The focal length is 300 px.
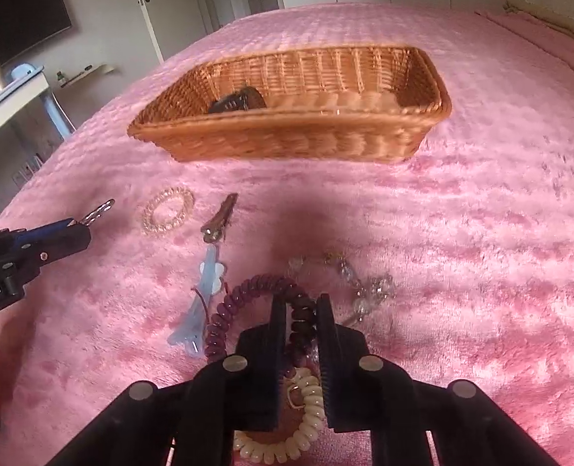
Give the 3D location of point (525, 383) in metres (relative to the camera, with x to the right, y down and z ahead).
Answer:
(0.121, 0.078, 0.105)

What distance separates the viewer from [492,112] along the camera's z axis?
0.897 ft

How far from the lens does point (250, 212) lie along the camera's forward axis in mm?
226

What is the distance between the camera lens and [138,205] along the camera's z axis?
263mm

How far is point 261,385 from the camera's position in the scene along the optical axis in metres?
0.07

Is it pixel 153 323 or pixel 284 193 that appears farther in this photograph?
pixel 284 193

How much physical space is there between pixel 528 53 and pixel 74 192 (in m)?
0.93

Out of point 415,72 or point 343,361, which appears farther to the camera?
point 415,72

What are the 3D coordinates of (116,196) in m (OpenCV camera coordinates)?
(-0.180, -0.038, 0.283)

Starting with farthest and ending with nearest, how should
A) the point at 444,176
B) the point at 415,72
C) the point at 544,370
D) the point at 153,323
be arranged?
the point at 415,72 → the point at 444,176 → the point at 153,323 → the point at 544,370

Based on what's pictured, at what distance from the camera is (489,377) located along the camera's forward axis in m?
0.12

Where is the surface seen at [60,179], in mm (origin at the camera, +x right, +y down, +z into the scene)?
(-342, -80, 360)

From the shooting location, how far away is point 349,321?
6.12 inches

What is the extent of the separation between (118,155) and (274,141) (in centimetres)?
24.0

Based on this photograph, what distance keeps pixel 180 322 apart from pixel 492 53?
0.69m

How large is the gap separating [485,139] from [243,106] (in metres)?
0.23

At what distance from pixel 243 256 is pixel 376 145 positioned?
0.427 feet

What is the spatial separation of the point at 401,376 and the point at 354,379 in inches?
0.50

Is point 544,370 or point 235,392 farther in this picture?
point 544,370

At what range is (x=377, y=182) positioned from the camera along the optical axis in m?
0.23

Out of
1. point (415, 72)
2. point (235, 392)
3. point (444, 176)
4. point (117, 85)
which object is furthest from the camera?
point (117, 85)

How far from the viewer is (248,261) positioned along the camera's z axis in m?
0.20

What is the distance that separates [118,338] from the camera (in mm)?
169
